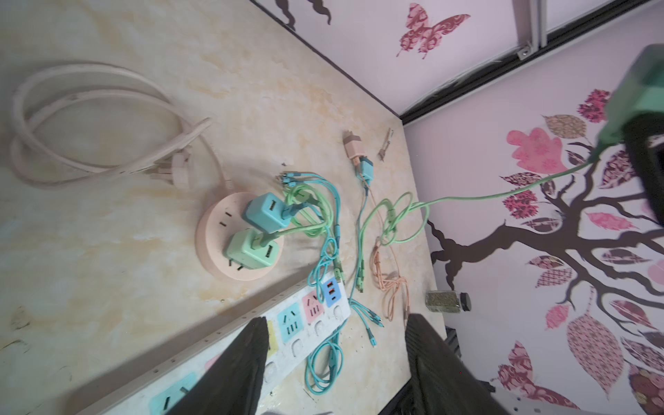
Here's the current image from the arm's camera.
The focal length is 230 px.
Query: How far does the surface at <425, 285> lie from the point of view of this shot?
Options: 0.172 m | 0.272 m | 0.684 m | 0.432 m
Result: 0.684 m
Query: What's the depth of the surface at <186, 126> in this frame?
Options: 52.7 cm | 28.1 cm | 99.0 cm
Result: 28.1 cm
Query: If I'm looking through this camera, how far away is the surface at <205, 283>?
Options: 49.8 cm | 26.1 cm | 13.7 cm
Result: 26.1 cm
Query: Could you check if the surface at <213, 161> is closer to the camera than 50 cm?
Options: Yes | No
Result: Yes
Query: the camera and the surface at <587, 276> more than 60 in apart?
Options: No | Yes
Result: No
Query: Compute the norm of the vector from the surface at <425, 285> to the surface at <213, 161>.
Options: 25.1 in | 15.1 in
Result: 25.1 in
